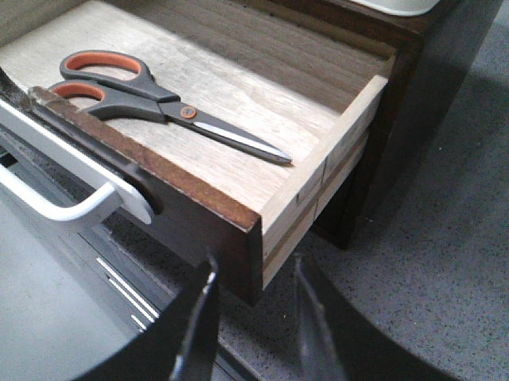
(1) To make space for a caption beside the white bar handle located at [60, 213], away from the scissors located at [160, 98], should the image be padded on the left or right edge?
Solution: Left.
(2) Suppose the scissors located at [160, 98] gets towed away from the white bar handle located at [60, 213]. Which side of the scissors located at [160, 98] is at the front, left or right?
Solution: Right.
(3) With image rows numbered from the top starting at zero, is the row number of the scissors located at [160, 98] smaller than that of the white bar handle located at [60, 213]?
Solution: Yes.
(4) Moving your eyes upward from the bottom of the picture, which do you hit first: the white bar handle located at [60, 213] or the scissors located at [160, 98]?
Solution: The white bar handle.
